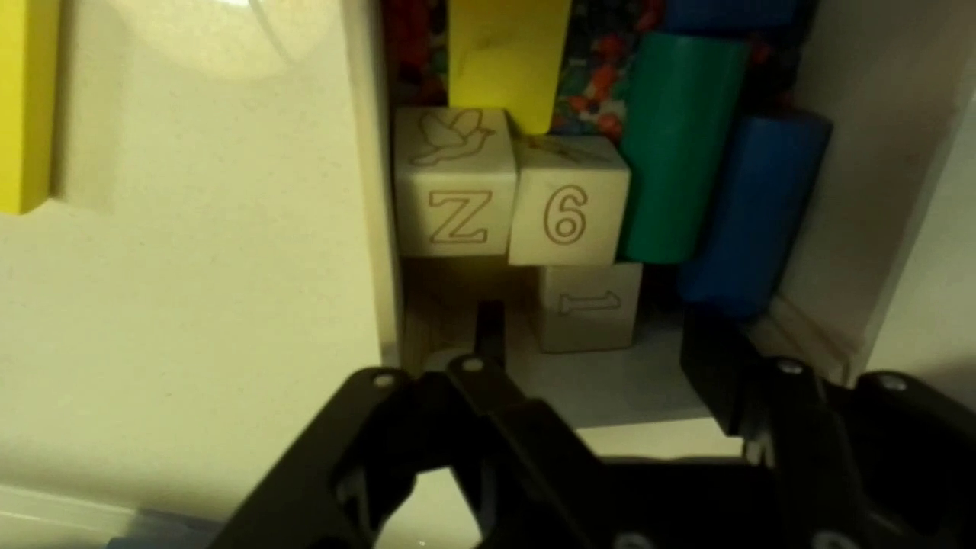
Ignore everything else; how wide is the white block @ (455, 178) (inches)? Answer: 1.1 inches
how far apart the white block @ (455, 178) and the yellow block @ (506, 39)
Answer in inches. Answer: 1.6 inches
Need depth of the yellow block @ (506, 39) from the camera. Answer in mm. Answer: 143 millimeters
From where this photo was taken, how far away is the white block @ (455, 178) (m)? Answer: 0.131 meters
